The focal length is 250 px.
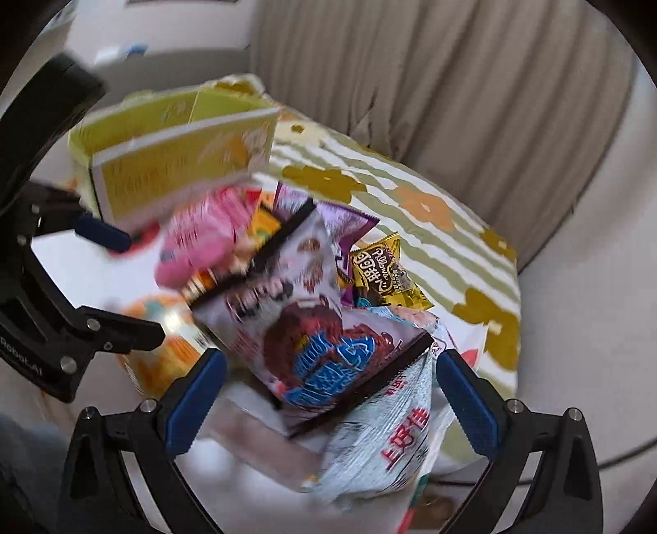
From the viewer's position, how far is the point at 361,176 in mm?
841

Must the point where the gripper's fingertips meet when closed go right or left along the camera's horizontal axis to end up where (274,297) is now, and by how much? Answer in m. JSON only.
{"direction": "left", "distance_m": 0.028}

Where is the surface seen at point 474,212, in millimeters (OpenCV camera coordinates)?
(729, -337, 1080)

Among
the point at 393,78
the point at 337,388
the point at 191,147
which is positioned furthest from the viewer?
the point at 393,78

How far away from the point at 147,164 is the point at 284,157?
2.216ft

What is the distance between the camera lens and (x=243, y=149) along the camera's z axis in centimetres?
30.3

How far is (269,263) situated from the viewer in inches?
5.08

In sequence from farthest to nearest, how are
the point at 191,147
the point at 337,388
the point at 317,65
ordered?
the point at 317,65 → the point at 191,147 → the point at 337,388

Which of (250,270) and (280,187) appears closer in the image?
(250,270)

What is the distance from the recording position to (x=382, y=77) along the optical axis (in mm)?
865

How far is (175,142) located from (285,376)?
0.834ft

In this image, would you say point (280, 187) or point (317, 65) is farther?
point (317, 65)

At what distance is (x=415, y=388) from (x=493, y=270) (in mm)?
792

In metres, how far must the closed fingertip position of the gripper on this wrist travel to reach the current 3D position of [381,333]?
0.03

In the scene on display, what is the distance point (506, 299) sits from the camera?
25.00 inches

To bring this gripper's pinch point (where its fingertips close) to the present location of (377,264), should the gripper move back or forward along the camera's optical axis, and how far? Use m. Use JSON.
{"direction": "forward", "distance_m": 0.128}

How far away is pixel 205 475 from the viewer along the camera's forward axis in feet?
0.42

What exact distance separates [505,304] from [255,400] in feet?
2.41

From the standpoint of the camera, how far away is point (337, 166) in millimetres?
846

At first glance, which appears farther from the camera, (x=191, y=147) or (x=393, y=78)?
(x=393, y=78)

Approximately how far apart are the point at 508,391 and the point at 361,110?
1280mm

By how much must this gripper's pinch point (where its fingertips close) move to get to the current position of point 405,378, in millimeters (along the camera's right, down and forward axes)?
(43, 21, 4)

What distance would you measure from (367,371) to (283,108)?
1407 mm

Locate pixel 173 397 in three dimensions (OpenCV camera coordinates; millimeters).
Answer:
(-54, 41, 69)

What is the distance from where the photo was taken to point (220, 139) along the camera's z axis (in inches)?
10.04

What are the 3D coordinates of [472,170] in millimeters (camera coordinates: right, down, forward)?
(681, -520, 978)

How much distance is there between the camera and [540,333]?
2.060 ft
